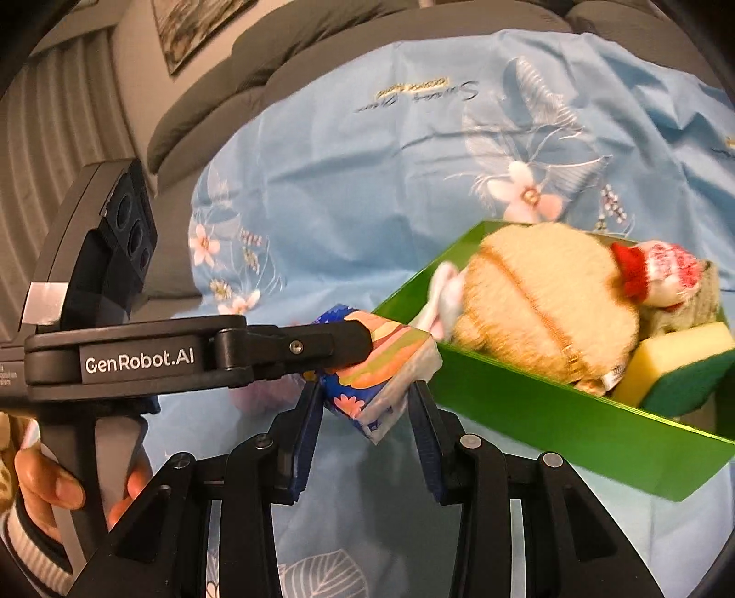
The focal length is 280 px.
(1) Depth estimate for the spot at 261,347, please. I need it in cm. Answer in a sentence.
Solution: I'd estimate 7.8 centimeters.
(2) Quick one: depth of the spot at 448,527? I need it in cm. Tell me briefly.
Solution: About 12.5 centimeters.
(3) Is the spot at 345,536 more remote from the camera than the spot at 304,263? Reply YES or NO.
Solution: NO.
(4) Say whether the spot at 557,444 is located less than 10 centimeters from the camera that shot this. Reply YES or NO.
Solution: NO.
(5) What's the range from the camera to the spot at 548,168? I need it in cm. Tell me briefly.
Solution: Maybe 22.5 centimeters.
